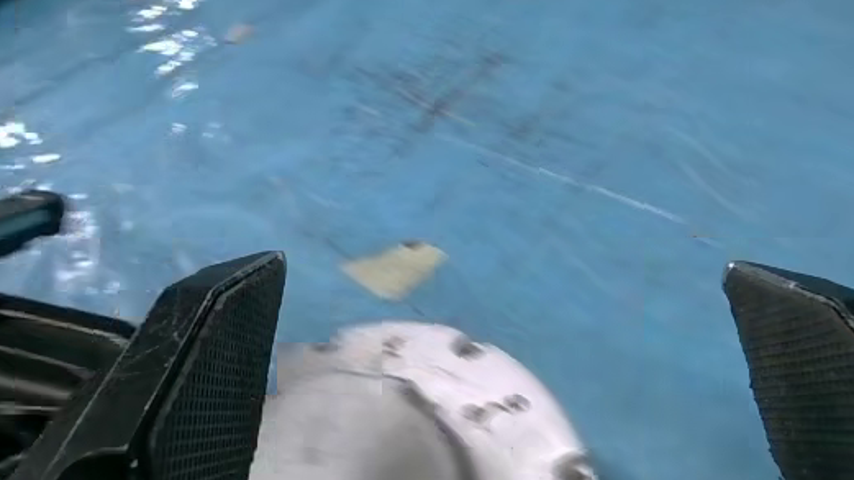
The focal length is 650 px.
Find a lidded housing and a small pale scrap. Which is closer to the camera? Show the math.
Lidded housing: pixel (418, 472), depth ≈ 11.8 cm
Small pale scrap: pixel (395, 269), depth ≈ 20.8 cm
Compare the depths: 11.8 < 20.8
Closer to the camera: lidded housing
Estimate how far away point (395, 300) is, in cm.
19.9
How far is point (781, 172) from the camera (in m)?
0.188
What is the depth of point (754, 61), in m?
0.227
